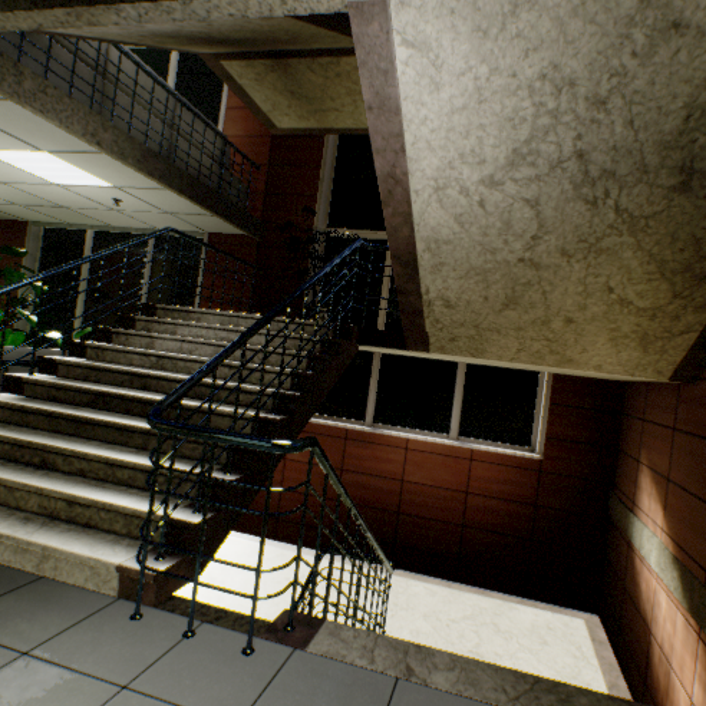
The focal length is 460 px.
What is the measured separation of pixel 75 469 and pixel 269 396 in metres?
1.42

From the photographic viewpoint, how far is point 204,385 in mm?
4126

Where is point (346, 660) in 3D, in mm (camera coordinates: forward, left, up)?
(2128, 20, -1429)

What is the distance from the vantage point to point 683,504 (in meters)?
3.83

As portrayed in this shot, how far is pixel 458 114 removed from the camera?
8.71 ft

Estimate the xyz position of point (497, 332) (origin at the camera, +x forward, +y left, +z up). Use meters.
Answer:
(4.14, -1.35, 0.19)

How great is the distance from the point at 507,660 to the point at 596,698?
11.8 ft

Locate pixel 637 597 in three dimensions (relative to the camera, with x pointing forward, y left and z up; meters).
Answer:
(4.67, -3.09, -2.64)

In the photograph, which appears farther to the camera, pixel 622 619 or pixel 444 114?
pixel 622 619

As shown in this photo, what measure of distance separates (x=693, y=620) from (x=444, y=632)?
2881 mm

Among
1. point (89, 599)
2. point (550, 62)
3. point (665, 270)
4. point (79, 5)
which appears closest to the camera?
point (550, 62)

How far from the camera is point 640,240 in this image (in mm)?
2942

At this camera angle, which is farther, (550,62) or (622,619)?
(622,619)

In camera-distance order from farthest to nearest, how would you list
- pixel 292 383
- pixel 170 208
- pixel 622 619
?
pixel 170 208
pixel 622 619
pixel 292 383

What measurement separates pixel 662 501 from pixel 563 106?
393 cm

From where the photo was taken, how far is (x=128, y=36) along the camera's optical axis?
14.8ft

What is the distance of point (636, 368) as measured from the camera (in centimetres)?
398

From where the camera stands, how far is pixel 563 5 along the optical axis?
6.86 ft

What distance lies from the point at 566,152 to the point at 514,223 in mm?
589

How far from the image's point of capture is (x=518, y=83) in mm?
2422

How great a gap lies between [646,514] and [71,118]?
7.05 m

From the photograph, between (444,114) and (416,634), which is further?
(416,634)

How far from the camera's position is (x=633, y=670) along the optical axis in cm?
454
